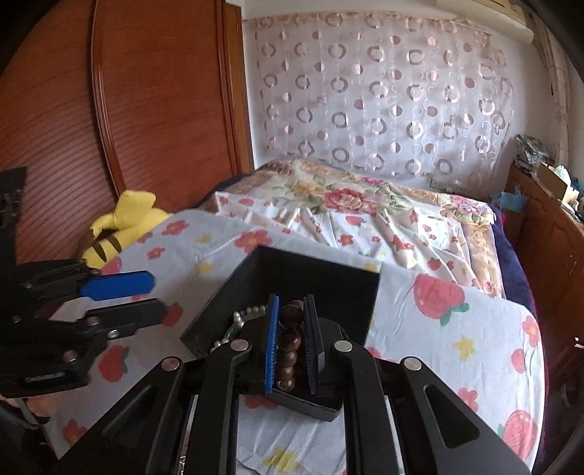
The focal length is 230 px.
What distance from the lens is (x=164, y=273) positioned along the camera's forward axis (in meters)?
0.288

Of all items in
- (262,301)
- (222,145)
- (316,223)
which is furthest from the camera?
(222,145)

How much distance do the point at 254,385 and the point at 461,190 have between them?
210.6 centimetres

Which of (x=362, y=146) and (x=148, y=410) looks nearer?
(x=148, y=410)

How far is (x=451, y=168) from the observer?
1443mm

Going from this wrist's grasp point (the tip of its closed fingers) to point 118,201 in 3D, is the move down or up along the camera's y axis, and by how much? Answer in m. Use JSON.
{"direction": "up", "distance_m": 0.166}

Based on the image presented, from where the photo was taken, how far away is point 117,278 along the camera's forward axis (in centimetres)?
12.3

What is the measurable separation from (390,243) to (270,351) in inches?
28.85

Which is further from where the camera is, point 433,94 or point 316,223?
point 433,94

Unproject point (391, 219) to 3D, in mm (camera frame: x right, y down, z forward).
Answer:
(404, -109, 841)

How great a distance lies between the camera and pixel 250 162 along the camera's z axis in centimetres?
222.4

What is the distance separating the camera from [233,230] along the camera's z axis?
0.363 metres

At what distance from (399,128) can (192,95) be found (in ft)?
4.997

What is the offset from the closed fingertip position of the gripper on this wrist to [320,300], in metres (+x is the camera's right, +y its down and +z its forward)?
(0.028, 0.017, 0.091)

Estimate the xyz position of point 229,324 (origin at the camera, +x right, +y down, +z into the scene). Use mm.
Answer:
(-60, 74, 201)

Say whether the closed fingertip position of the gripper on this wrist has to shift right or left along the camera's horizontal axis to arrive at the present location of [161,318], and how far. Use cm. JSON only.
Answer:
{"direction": "left", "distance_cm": 8.2}

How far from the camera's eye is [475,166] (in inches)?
51.56

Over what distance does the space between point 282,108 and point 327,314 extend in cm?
207.5

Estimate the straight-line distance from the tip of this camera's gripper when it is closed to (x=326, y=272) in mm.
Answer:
87

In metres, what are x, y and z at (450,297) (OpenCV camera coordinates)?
(0.198, 0.063, 0.224)

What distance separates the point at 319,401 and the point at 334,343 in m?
0.068

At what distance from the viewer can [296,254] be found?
0.217 metres

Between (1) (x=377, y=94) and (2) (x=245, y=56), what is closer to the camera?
(1) (x=377, y=94)

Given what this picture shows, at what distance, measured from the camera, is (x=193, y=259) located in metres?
0.308

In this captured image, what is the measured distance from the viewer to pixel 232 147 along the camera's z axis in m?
1.180

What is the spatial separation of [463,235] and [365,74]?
1441mm

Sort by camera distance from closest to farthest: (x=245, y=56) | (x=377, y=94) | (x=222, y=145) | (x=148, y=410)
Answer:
(x=148, y=410)
(x=222, y=145)
(x=377, y=94)
(x=245, y=56)
